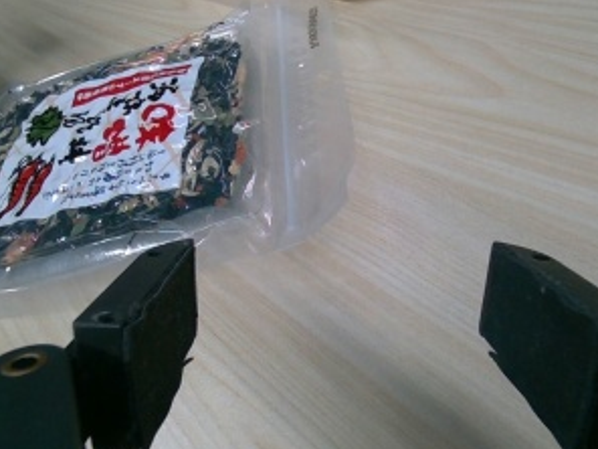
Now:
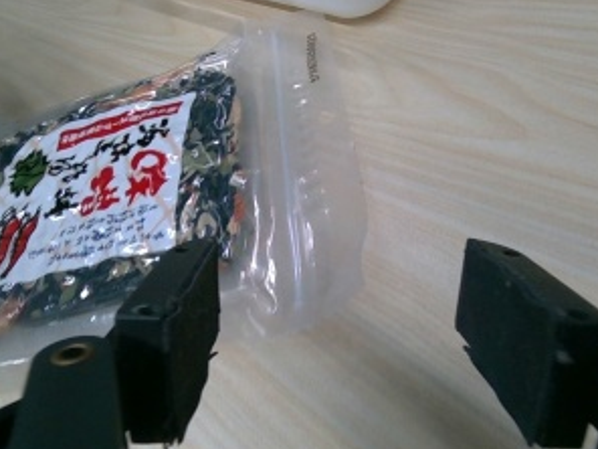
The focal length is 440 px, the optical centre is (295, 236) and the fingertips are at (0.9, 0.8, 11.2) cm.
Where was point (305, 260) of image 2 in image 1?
[297, 193]
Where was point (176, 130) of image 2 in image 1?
[185, 87]
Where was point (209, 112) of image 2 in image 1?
[215, 73]
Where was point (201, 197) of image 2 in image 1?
[205, 143]
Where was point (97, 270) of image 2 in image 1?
[107, 206]
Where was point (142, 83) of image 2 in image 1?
[154, 49]
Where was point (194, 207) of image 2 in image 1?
[199, 152]
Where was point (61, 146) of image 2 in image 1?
[76, 103]
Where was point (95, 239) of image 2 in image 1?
[106, 180]
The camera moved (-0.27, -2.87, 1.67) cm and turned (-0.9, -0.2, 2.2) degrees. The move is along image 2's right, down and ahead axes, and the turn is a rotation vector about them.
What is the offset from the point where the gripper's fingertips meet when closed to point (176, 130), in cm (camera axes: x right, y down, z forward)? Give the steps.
In image 1: (185, 87)
Lens distortion: small
With the camera's turn undone = (185, 87) rotated by (0.9, 0.2, -2.2) degrees = (180, 84)
Parallax in y = 84 - 130 = -46 px
Pixels from centre = 84 - 236 = -152 px
Depth = (focal length × move down - pixels from centre × move ahead) / parallax = (440 × (-2.87) - (-152) × 1.67) / (-46) = (-1262.8 - (-253.84)) / (-46) = -1008.96 / (-46) = 21.9 cm
Right of the camera = (x - centre x) × depth / focal length = (176 - 295) × 21.9 / 440 = -5.9 cm
Down from the camera = (y - centre y) × depth / focal length = (130 - 236) × 21.9 / 440 = -5.3 cm
Offset = (right, down, depth) - fingertips = (-5.9, -5.3, 21.9) - (0.9, 0.8, 11.2) = (-6.8, -6.1, 10.7) cm
Between the fingers? no
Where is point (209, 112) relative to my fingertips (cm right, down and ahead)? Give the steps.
In image 1: (215, 73)
Lens distortion: small
With the camera's turn undone = (215, 73) rotated by (0.9, 0.2, -2.2) degrees = (210, 68)
Parallax in y = 68 - 112 = -44 px
Pixels from centre = 68 - 236 = -168 px
Depth = (focal length × move down - pixels from centre × move ahead) / parallax = (440 × (-2.87) - (-168) × 1.67) / (-44) = (-1262.8 - (-280.56)) / (-44) = -982.24 / (-44) = 22.3 cm
Right of the camera = (x - centre x) × depth / focal length = (209 - 295) × 22.3 / 440 = -4.4 cm
Down from the camera = (y - centre y) × depth / focal length = (112 - 236) × 22.3 / 440 = -6.3 cm
Offset = (right, down, depth) - fingertips = (-4.4, -6.3, 22.3) - (0.9, 0.8, 11.2) = (-5.3, -7.1, 11.1) cm
Between the fingers? no
